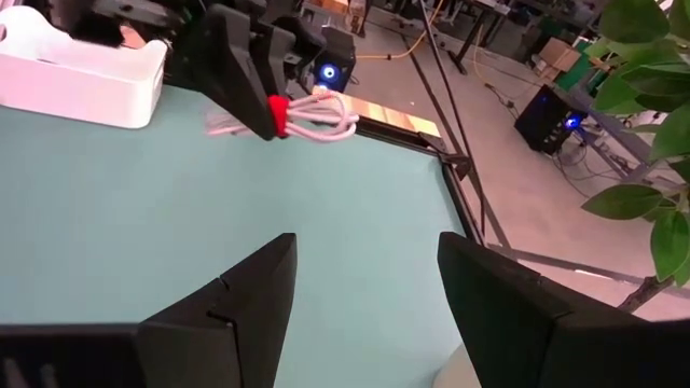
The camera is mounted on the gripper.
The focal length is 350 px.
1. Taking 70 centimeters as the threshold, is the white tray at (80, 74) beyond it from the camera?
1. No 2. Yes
1
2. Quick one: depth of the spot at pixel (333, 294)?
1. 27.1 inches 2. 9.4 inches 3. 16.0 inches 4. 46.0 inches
3
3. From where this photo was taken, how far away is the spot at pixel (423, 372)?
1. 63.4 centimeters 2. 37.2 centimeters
2
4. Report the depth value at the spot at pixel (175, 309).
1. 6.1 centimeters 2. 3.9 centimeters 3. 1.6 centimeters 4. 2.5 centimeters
1
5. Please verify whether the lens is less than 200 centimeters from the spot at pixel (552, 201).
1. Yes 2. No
2
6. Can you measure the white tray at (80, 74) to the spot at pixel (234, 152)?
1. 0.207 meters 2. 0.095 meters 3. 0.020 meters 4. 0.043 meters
1
